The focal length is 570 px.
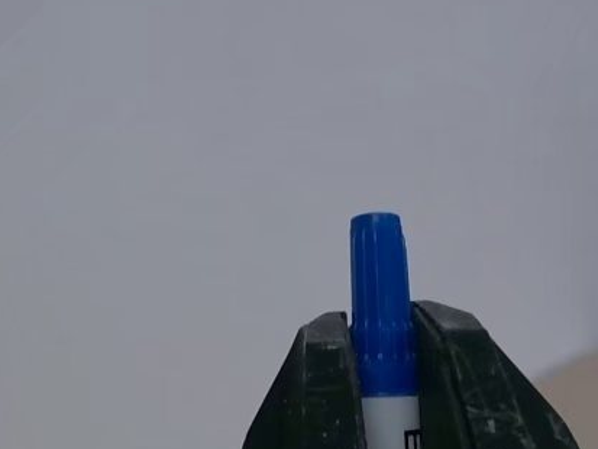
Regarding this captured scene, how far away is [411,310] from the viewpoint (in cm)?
9.1

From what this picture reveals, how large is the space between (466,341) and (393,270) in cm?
2.1

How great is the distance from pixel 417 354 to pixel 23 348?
0.469m

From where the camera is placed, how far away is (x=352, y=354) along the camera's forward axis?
7.6 cm

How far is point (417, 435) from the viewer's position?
8.3cm

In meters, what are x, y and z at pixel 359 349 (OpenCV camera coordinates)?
(0.009, 0.020, 0.088)

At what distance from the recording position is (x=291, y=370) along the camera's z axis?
0.074m

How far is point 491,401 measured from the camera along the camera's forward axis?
2.59 inches

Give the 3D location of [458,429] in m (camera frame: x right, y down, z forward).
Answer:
(0.018, 0.023, 0.063)

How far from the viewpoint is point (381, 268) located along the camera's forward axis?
3.71 inches

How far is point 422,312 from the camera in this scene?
8.9 centimetres

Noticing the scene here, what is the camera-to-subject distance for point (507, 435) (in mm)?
62

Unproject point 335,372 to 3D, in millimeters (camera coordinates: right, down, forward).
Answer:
(5, 19, 71)

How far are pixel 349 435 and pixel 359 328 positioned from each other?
0.097 ft

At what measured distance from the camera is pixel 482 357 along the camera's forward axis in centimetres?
7.3

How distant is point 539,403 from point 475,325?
0.055 ft
